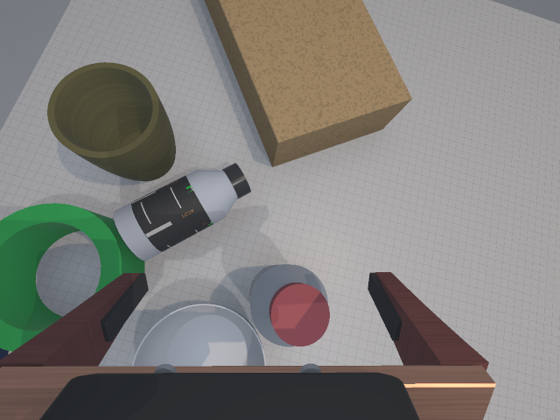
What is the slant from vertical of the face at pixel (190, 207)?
69 degrees
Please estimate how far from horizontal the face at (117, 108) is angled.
84 degrees
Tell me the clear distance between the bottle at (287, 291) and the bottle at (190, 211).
2 inches
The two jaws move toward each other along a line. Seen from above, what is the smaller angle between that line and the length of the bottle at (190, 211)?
30 degrees
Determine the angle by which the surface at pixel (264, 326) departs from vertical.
26 degrees
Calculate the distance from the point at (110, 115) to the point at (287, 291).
9 inches
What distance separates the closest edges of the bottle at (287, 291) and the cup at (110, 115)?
5 inches
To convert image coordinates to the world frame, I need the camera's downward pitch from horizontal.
77 degrees
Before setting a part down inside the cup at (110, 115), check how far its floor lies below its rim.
3 inches
